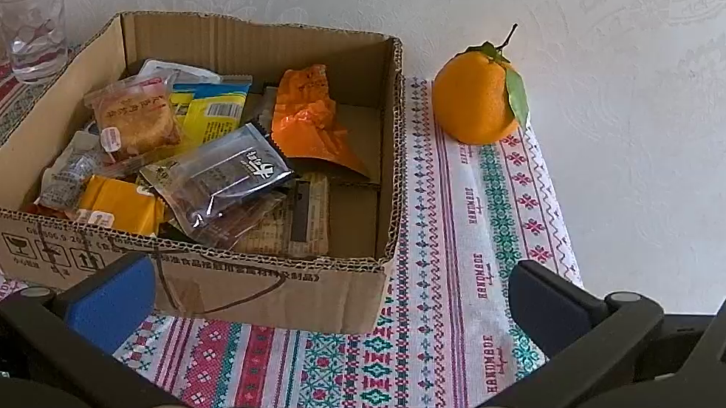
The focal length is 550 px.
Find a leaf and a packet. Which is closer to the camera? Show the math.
Leaf: at (518, 101), depth ≈ 44.5 cm
Packet: at (132, 111), depth ≈ 38.3 cm
Compare the depths: 38.3 < 44.5
Answer: packet
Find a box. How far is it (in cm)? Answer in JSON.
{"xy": [334, 295], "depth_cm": 27.3}
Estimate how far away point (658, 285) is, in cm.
70.3
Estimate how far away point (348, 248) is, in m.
0.348
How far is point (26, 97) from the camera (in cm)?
47.6
